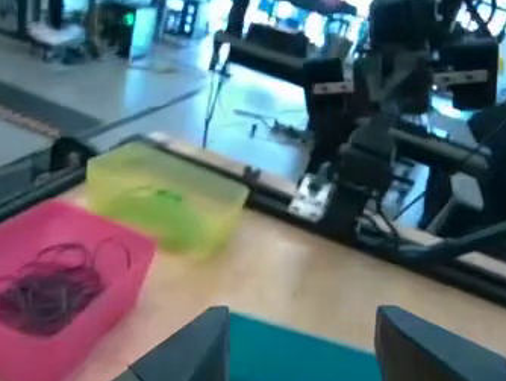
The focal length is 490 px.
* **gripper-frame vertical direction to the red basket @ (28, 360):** down
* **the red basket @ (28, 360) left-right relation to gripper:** left
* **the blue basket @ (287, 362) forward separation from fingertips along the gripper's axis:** 29 cm
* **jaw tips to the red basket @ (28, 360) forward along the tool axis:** 21 cm
